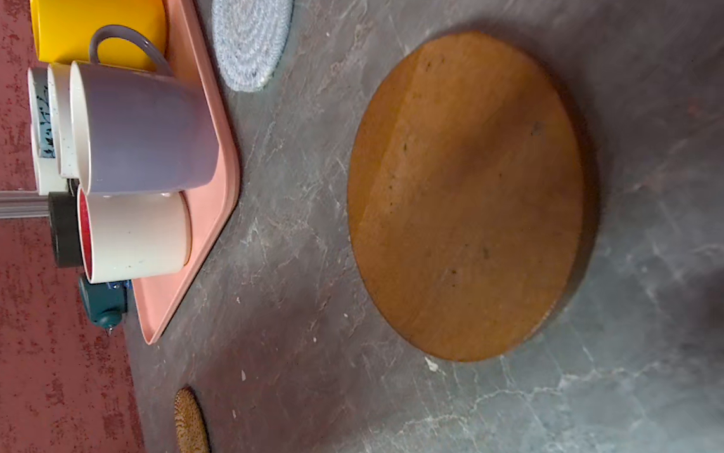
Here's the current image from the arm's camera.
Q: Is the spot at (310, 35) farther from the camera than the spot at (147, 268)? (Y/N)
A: N.
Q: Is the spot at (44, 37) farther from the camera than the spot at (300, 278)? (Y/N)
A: Y.
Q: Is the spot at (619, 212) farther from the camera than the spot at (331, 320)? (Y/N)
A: N.
